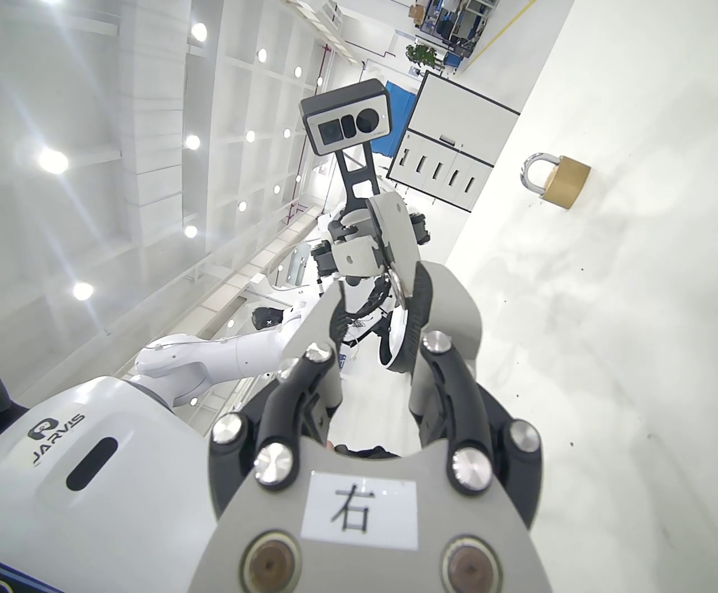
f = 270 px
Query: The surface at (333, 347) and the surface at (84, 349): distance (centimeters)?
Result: It's about 450.0 cm.
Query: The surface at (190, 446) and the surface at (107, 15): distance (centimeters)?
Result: It's about 365.4 cm.
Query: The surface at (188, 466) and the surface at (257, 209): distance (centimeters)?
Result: It's about 553.7 cm.
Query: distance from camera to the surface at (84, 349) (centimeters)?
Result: About 300.1 cm from the camera.
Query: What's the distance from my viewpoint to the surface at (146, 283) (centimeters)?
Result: Maybe 356.8 cm.
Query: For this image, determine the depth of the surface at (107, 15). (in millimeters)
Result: 2005 mm from the camera.
